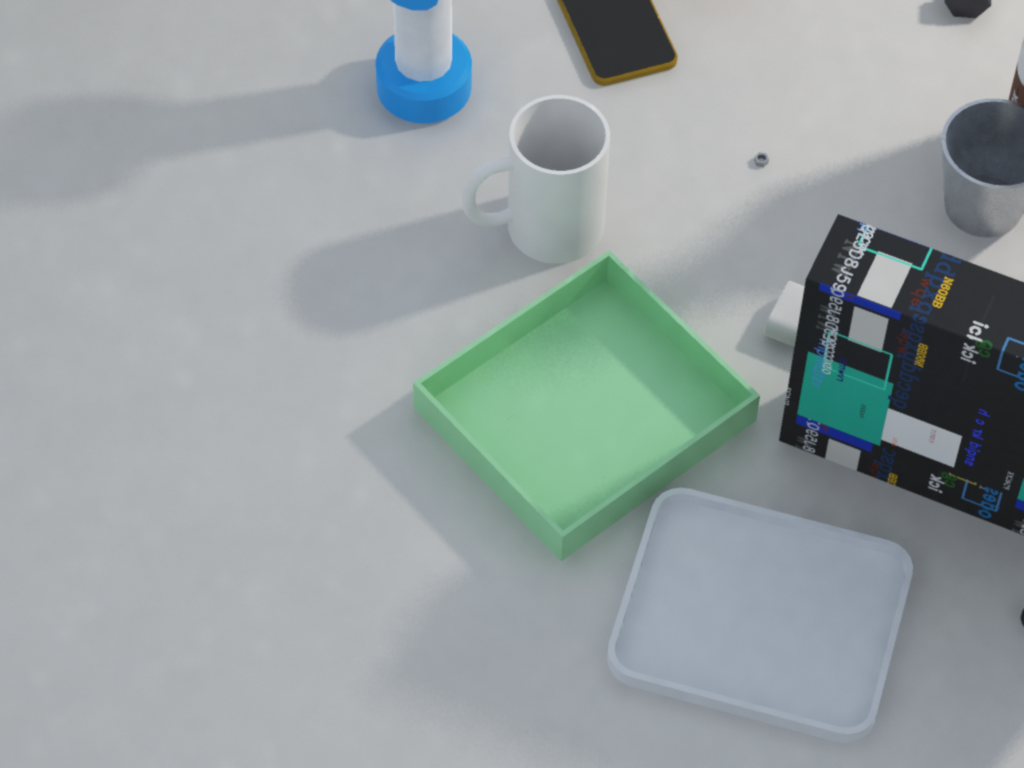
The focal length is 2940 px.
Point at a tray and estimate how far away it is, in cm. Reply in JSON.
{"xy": [761, 614], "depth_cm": 197.8}
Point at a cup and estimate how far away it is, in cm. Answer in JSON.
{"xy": [984, 166], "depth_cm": 217.7}
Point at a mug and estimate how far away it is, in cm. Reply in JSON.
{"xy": [545, 197], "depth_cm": 207.4}
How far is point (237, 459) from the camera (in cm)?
204.4
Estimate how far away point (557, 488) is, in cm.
203.0
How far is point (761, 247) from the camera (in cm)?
214.9
